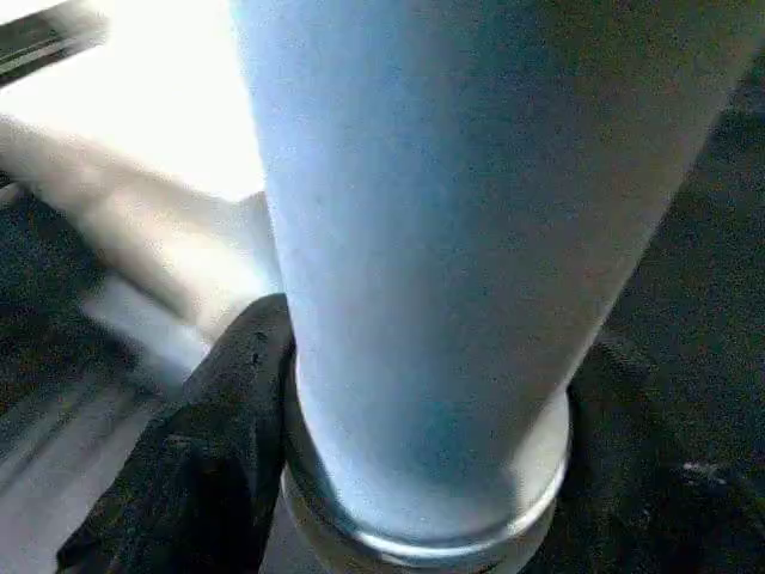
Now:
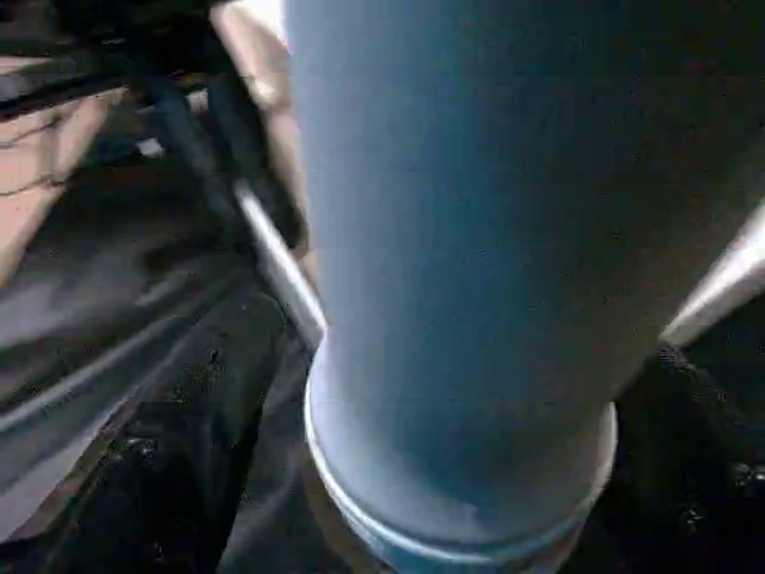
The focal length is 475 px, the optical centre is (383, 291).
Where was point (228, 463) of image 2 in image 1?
on the gripper
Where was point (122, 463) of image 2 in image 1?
on the gripper
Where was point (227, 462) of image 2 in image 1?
on the gripper
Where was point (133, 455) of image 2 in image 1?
on the gripper
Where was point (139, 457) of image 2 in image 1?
on the gripper
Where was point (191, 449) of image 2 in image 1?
on the gripper
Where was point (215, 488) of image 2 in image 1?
on the gripper
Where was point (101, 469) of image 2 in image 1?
on the gripper
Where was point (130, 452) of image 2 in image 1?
on the gripper
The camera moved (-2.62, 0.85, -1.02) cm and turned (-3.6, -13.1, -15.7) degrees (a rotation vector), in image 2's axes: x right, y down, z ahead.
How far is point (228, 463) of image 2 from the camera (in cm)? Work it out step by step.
In image 1: it moves with the camera, so can't triangulate
Depth ≈ 6.8 cm
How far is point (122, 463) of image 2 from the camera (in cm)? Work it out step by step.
In image 1: it moves with the camera, so can't triangulate
Depth ≈ 6.0 cm
